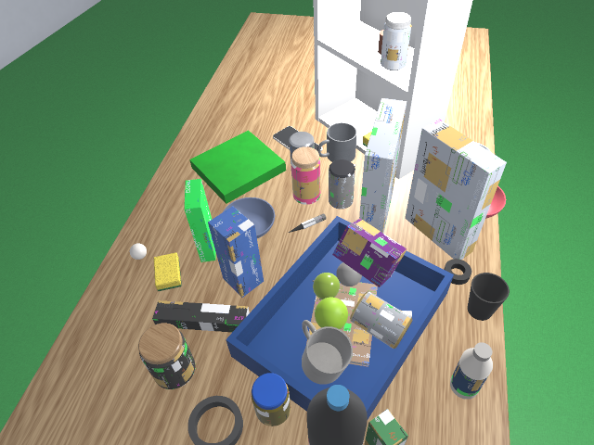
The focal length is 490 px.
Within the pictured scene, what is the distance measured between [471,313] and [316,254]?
0.36m

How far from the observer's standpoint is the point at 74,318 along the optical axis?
1.11 m

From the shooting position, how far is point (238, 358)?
39.59 inches

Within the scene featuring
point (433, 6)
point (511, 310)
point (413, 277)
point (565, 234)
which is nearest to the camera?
point (433, 6)

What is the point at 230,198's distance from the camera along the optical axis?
1.32 metres

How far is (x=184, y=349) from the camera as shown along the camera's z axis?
0.93 m

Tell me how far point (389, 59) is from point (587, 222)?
1594 mm

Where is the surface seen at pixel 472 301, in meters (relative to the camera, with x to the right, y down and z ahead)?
(0.369, 0.167, 1.028)

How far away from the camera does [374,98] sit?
1510 mm

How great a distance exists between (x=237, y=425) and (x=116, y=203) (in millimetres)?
1807

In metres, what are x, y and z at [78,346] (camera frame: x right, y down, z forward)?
(-0.473, 0.268, 1.060)

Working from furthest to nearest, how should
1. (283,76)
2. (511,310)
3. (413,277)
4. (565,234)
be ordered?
(565,234) > (511,310) > (283,76) > (413,277)

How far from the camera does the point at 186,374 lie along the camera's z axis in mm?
969

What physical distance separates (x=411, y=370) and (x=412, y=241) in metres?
0.34

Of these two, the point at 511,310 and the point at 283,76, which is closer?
the point at 283,76

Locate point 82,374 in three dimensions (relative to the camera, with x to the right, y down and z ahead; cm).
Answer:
(-44.7, 31.6, 101.8)

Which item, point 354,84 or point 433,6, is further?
point 354,84

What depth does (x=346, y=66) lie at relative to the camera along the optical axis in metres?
1.47

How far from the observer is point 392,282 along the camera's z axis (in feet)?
3.71

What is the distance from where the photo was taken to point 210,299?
3.686 ft

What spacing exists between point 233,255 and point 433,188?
473 millimetres

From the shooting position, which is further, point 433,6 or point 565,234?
point 565,234

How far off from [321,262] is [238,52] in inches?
40.17
